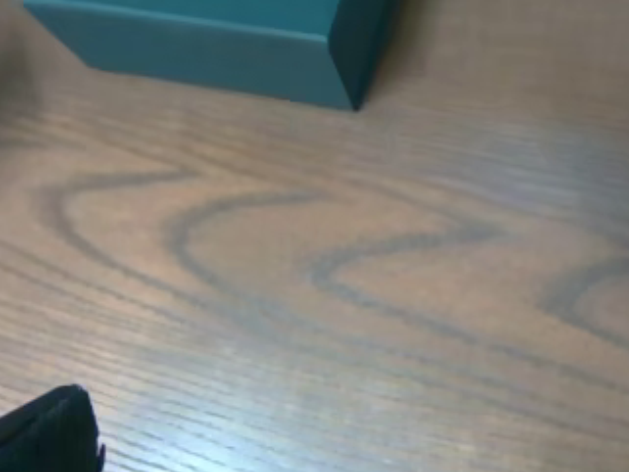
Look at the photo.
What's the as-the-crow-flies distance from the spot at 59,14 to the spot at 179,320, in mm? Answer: That's roughly 199 mm.
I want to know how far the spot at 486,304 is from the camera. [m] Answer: It's roughly 0.348 m from the lens.
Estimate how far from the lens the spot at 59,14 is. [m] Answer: Close to 0.399 m.
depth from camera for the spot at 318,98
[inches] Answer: Somewhere near 15.8 in.
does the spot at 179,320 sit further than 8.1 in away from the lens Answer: Yep.
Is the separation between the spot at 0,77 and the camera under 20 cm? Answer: Nope.
